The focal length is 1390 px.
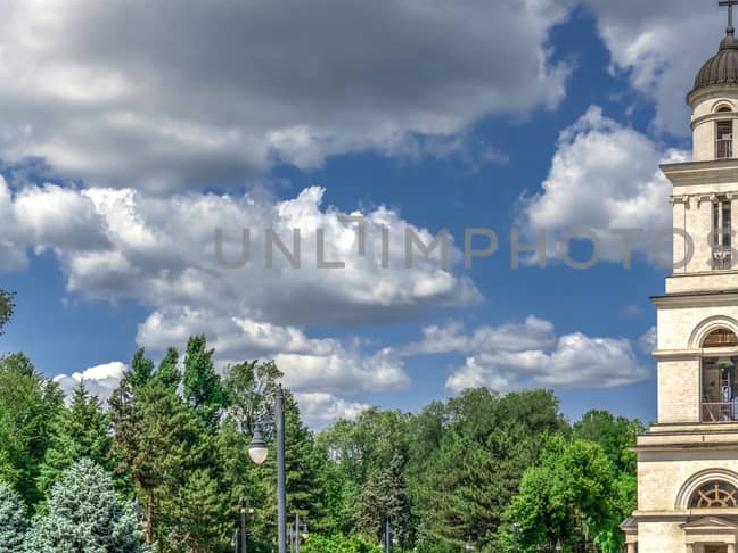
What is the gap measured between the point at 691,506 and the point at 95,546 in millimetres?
24198

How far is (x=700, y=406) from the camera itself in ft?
185

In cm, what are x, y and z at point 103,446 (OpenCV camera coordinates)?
(-1175, 755, 6295)

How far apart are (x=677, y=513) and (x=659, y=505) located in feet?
2.93

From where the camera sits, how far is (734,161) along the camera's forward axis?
56.5 metres

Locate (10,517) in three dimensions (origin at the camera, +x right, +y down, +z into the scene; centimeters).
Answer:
(-1203, 811, 4809)

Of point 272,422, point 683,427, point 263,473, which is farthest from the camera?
point 263,473

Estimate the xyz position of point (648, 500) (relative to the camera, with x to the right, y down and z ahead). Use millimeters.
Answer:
(11412, 9128, 56134)

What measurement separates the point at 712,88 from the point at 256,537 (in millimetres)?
36681

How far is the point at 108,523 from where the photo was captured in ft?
150

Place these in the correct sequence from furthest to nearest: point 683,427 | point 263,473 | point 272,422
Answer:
1. point 263,473
2. point 683,427
3. point 272,422

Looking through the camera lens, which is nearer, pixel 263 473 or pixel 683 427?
pixel 683 427

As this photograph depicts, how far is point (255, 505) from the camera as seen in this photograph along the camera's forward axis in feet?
252

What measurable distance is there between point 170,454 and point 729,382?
93.1ft

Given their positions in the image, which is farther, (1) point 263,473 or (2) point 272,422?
(1) point 263,473

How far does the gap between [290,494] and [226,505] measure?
21.6ft

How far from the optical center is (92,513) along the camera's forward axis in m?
45.6

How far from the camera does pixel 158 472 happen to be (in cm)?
6960

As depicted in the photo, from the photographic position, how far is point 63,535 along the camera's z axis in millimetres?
45191

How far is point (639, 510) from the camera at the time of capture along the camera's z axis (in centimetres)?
5664

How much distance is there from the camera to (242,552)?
2762 inches

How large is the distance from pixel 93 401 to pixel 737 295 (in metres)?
29.0
